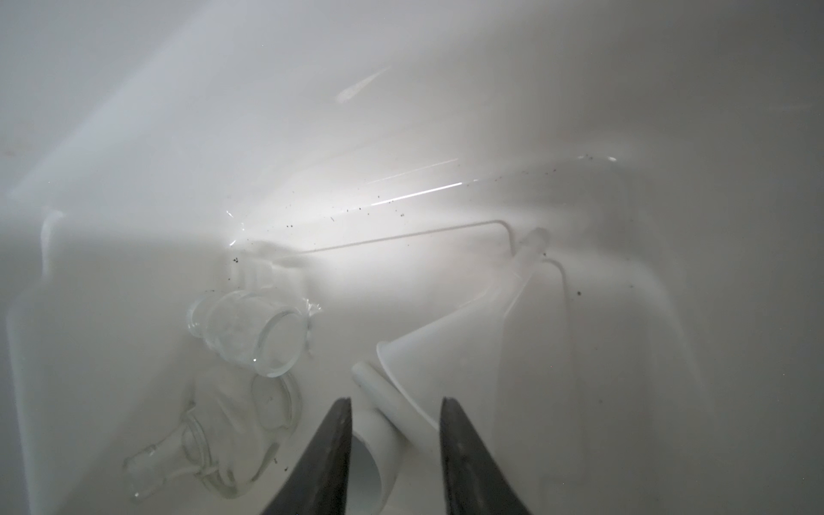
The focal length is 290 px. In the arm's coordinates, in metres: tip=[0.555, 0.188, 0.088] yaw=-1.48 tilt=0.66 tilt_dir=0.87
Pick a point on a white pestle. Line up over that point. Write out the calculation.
White pestle: at (377, 401)
Where the gripper would land: (455, 349)
Error right in the image ≈ -0.051 m
Error up in the image ≈ -0.039 m
Image right, in the arm's axes = (cos(yaw), sin(yaw)) = (cos(-1.48), sin(-1.48)) = (0.091, -0.996)
Image up, in the arm's axes = (-sin(yaw), cos(yaw)) = (0.996, 0.091)
Move = error right × image right + error up × image up = -0.051 × (0.091, -0.996) + (-0.039) × (0.996, 0.091) = (-0.043, 0.047) m
Goal = tip + move = (0.555, 0.188) + (-0.043, 0.047) = (0.512, 0.235) m
Length of the move = √((-0.043)² + 0.047²) = 0.064 m
Already lined up (within 0.02 m)? 0.064 ≥ 0.02, so no
